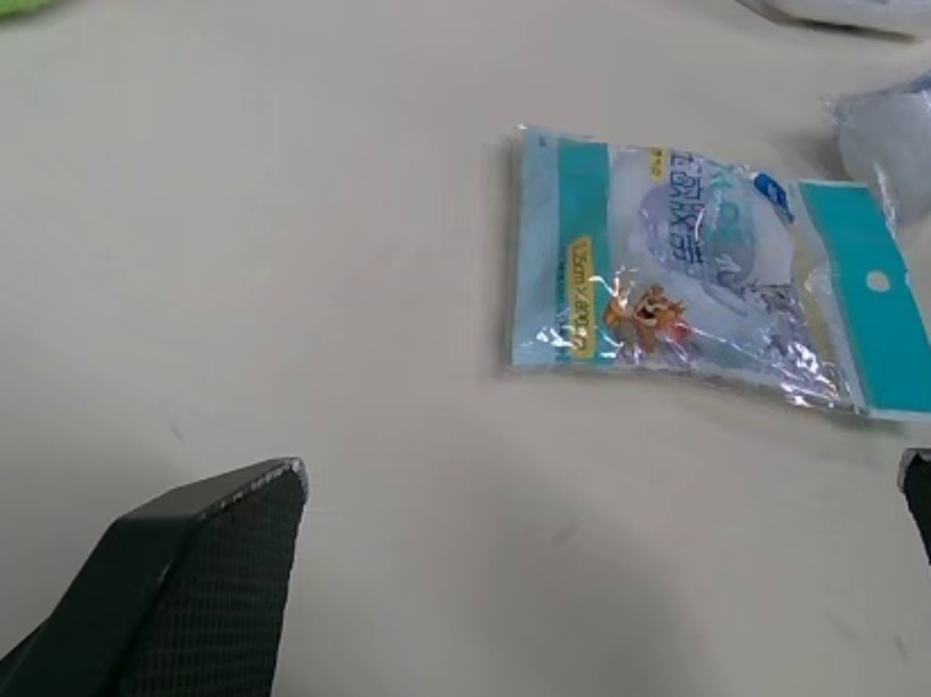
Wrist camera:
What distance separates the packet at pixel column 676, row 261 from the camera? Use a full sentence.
The packet at pixel column 676, row 261 has a depth from the camera of 0.189 metres.
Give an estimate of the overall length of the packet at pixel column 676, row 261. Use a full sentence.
Physically, the packet at pixel column 676, row 261 is about 0.091 metres in length.
